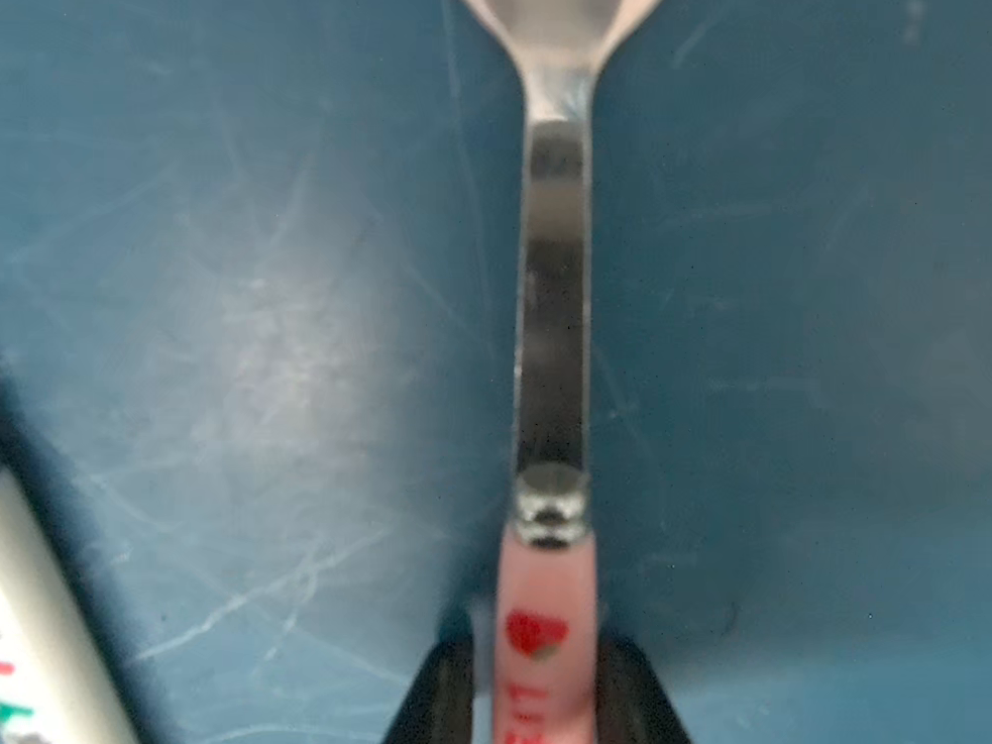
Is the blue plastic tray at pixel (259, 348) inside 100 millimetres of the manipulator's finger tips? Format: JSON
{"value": true}

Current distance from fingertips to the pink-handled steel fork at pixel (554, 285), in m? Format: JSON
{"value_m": 0.06}

